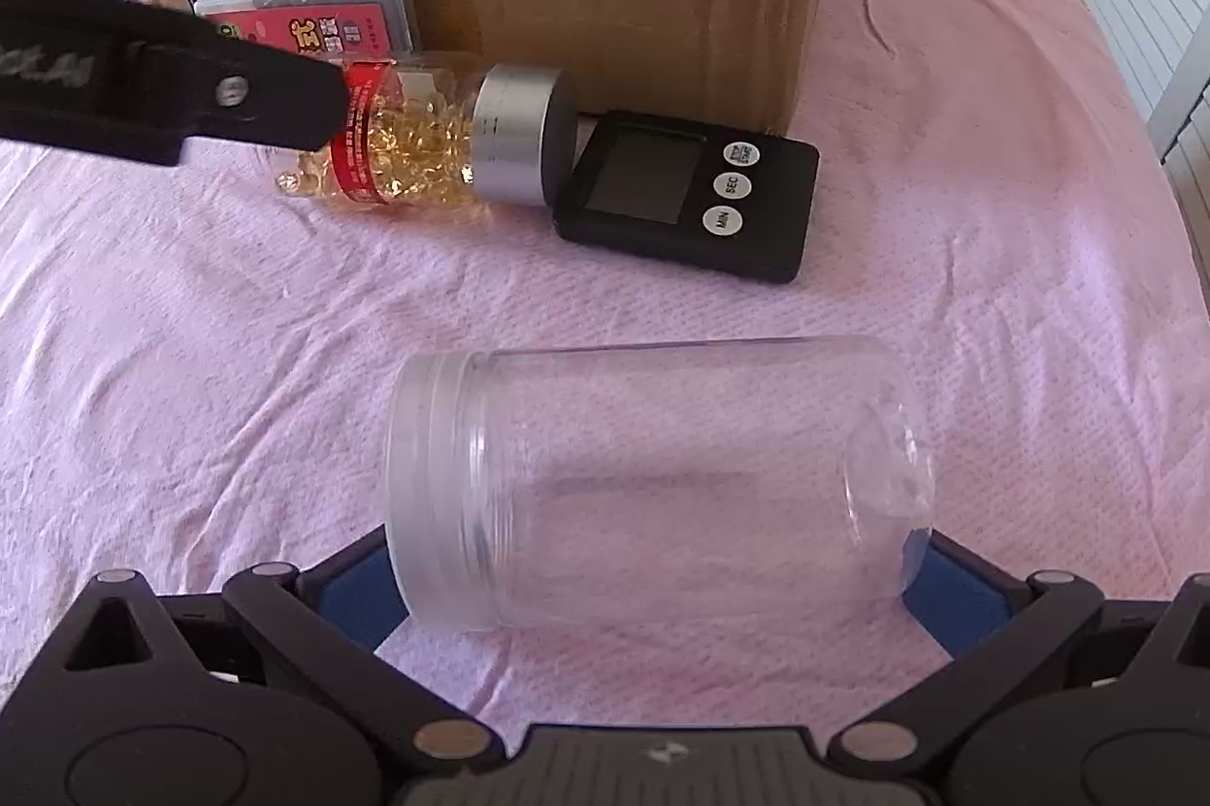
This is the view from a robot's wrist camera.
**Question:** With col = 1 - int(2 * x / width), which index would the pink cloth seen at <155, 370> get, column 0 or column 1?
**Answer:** column 1

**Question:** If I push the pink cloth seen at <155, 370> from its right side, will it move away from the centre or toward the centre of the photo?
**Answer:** away from the centre

